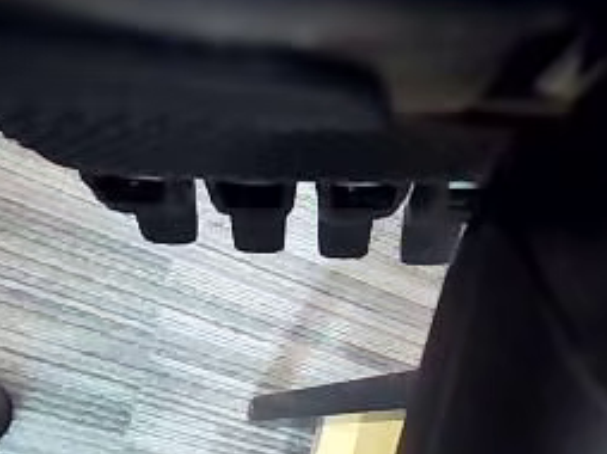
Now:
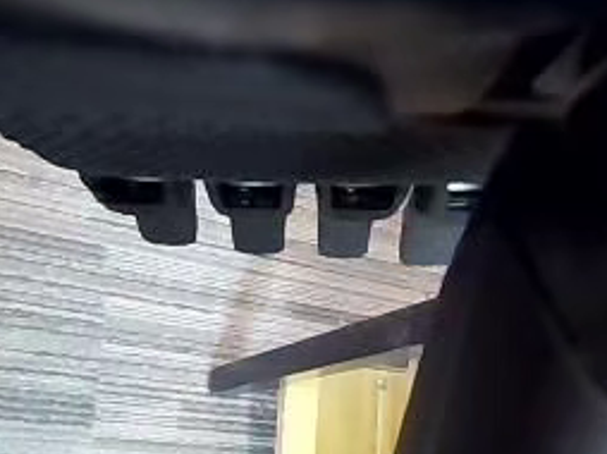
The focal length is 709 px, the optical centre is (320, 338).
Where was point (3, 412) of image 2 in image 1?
[41, 405]
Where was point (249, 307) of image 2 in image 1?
[304, 341]
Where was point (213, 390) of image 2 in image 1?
[253, 419]
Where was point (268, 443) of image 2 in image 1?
out of view
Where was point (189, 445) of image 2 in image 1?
out of view
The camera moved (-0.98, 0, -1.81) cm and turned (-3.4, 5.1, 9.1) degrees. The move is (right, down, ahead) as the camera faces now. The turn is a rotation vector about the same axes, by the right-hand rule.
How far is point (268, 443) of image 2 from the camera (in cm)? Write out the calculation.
Match in image 1: out of view, so can't triangulate
Estimated depth ≈ 63.5 cm
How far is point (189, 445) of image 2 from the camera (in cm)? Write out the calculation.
Match in image 1: out of view, so can't triangulate
Estimated depth ≈ 60.0 cm
